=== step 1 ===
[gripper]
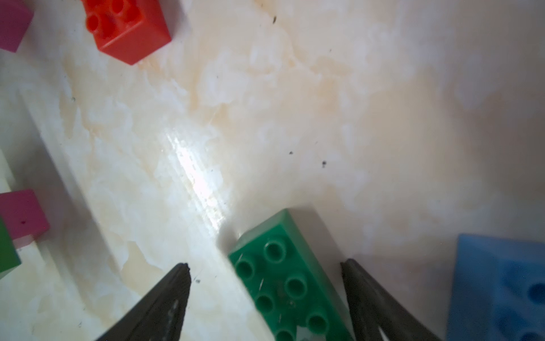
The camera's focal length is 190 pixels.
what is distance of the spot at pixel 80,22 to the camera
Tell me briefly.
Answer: Estimated at 12.4 cm.
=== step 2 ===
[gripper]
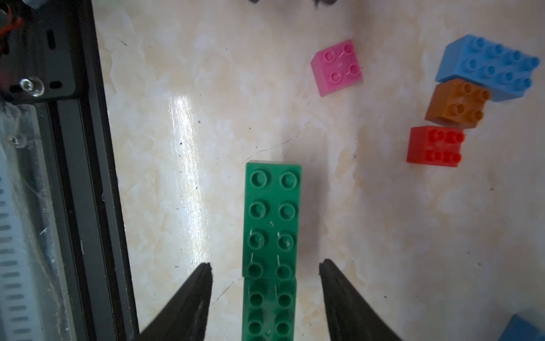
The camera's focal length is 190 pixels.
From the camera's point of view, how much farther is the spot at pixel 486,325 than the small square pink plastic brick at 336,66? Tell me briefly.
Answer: Close to 4.1 cm.
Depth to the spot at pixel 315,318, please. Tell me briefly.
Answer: Looks like 19.5 cm.
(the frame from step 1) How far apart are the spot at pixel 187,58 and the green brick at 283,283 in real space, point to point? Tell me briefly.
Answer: My estimate is 12.2 cm.
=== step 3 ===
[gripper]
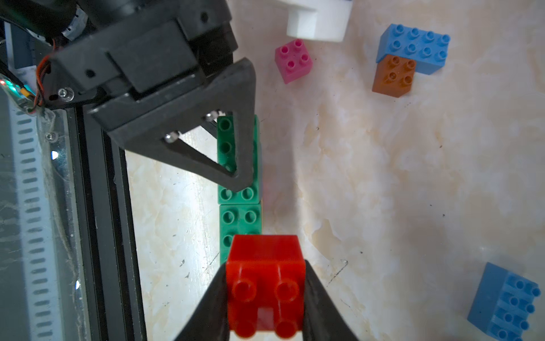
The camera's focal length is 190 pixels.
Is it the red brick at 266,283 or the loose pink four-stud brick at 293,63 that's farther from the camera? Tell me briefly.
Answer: The more distant is the loose pink four-stud brick.
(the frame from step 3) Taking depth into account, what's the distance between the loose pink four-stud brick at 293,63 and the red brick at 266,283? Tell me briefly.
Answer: Roughly 19.4 cm.
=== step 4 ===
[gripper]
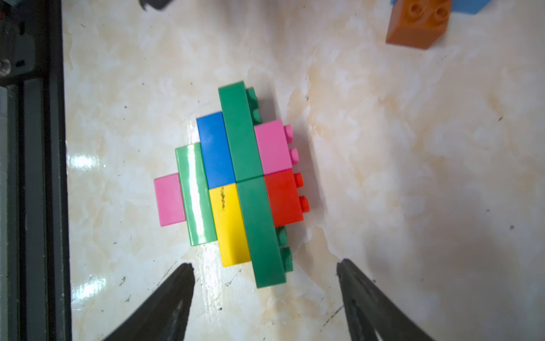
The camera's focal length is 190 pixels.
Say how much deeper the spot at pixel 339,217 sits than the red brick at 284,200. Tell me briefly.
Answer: 2.3 cm behind.
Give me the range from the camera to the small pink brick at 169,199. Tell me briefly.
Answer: Its depth is about 13.3 cm.
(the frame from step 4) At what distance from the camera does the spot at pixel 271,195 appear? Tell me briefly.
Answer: Around 12.6 cm.
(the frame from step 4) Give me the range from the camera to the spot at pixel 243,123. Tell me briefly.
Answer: The depth is 13.1 cm.
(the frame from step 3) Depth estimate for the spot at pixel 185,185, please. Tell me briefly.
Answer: Estimated at 22.2 cm.
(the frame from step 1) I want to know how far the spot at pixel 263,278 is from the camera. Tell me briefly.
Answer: 8.8 cm, roughly.
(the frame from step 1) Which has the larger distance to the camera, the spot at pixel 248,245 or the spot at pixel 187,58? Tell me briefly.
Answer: The spot at pixel 187,58 is further.
